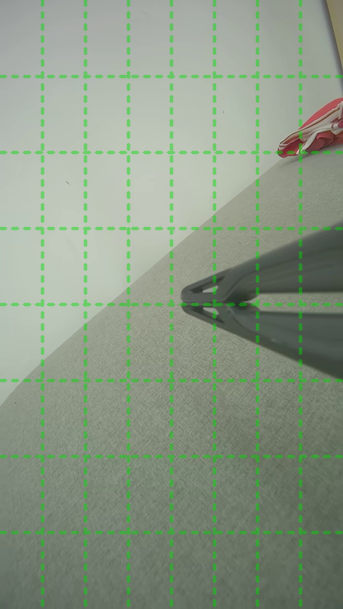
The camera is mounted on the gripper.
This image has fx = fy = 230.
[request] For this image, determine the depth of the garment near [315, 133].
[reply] 44.7 centimeters
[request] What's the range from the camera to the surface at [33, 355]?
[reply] 51.7 centimeters
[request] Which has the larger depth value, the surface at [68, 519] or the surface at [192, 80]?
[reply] the surface at [192, 80]
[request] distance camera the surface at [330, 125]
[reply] 41.5 centimeters
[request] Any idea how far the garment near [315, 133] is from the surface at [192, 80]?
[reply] 38.4 centimeters
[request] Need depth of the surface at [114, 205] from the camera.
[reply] 55.5 centimeters
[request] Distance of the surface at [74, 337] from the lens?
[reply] 36.9 centimeters
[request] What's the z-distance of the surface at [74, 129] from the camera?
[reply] 48.4 centimeters
